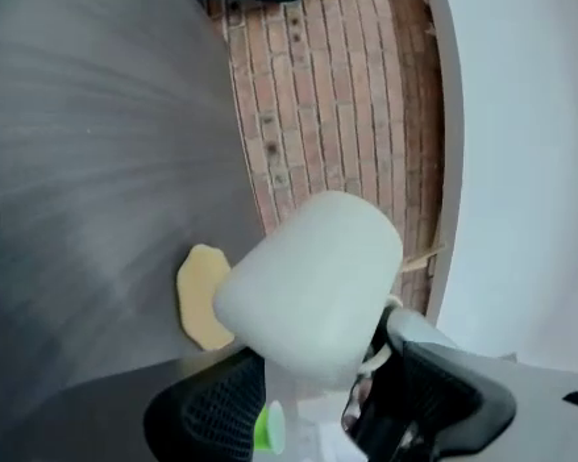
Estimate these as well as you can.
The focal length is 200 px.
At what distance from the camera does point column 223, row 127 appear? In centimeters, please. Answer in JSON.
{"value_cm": 38.9}
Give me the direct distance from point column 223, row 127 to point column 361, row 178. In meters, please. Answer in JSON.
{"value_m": 0.450}
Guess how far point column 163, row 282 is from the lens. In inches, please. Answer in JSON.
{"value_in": 7.9}
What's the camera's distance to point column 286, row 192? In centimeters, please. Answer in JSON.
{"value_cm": 68.4}
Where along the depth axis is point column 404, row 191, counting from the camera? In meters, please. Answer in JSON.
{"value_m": 0.629}
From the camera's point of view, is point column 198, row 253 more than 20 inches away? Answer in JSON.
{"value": false}
